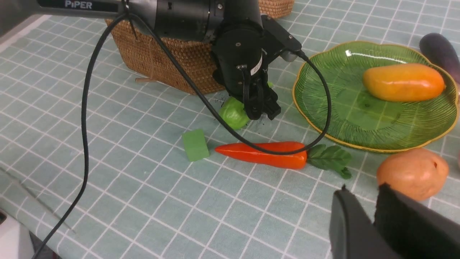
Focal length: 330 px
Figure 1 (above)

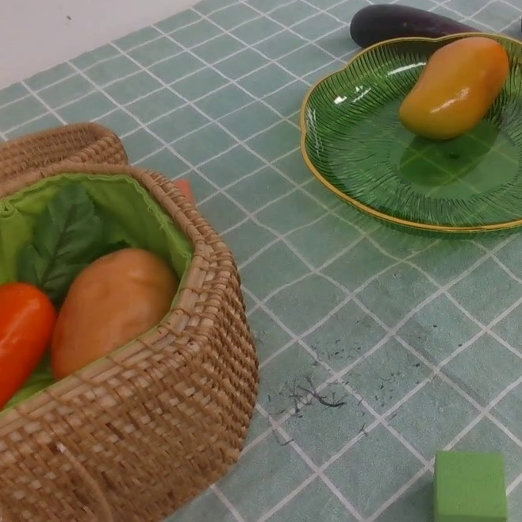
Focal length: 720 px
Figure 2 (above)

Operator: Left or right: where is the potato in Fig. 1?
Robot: right
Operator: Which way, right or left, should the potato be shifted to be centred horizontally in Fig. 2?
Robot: right
